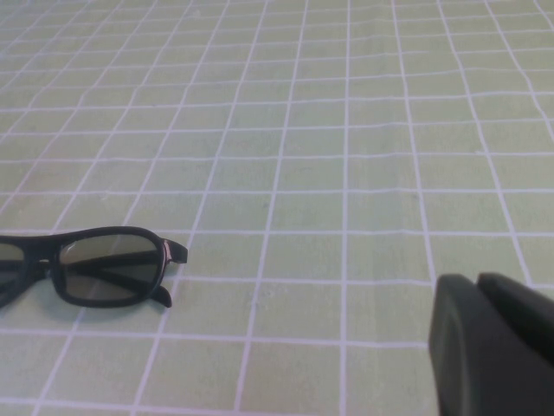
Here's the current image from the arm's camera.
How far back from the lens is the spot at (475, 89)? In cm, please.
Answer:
44 centimetres
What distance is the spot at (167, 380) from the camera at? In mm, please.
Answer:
264 millimetres
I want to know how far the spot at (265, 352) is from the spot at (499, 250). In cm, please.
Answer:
15 centimetres
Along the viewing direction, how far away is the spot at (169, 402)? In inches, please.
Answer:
10 inches
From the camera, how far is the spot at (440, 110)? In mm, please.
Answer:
421 millimetres
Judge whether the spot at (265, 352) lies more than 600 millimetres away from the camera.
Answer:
No
